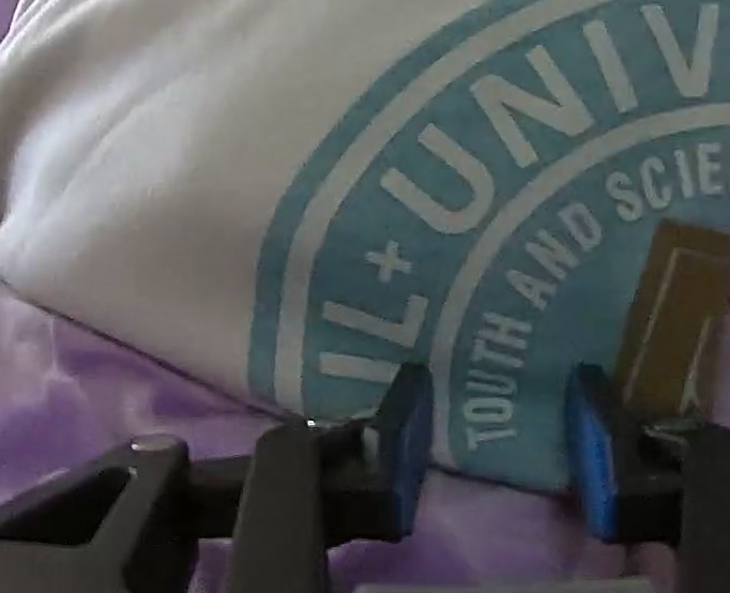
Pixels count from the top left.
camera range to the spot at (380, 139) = 5 inches
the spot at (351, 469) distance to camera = 3 inches
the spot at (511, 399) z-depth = 5 inches
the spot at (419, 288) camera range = 5 inches
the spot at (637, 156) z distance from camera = 4 inches
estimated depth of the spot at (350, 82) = 5 inches
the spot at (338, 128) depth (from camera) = 5 inches
